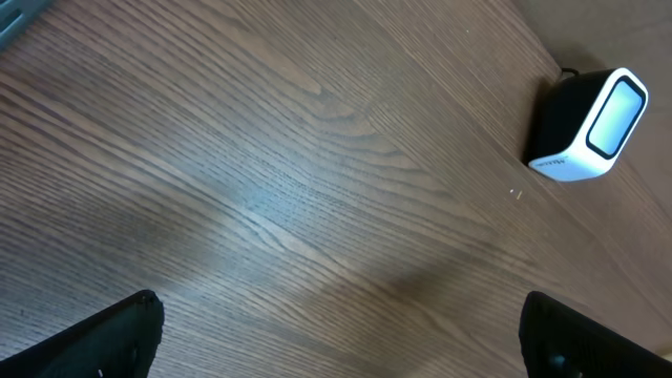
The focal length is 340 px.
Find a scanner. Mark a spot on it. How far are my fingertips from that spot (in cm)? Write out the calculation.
Where the fingertips would meet: pixel (334, 310), depth ≈ 9.5 cm
Scanner: pixel (588, 126), depth ≈ 37.5 cm
Forward = object depth - fingertip depth = 37.5 - 9.5 = 28.0 cm
Right of the fingertips ≈ 28.0 cm
Down from the fingertips ≈ -10.4 cm
Distance = √(forward² + right² + down²) = √(28.0² + 28.0² + (-10.4)²) = 40.9 cm
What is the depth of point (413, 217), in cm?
34.6
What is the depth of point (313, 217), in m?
0.294
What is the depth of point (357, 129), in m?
0.314
